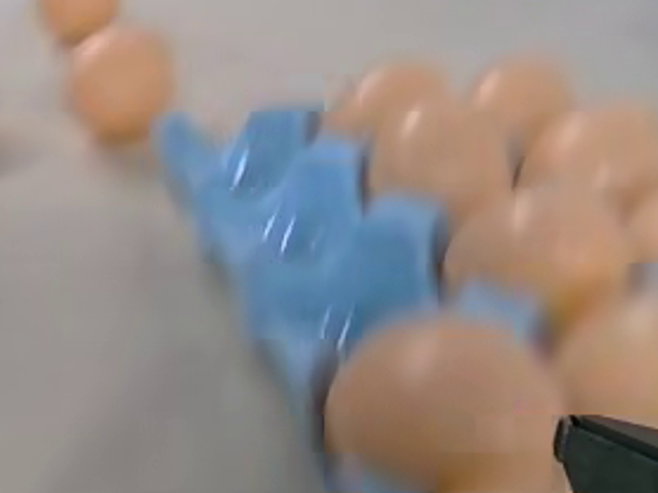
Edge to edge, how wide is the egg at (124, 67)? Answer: 1.6 inches
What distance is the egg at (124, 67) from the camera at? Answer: 14.1 inches
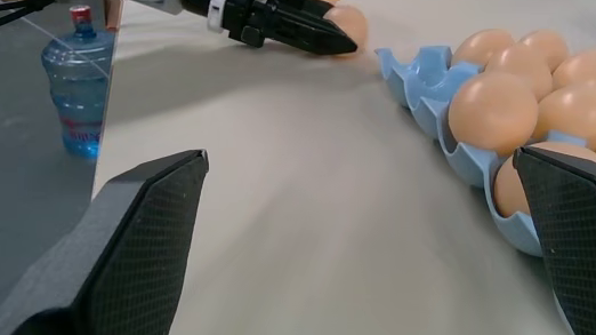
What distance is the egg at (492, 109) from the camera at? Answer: 8.3 inches
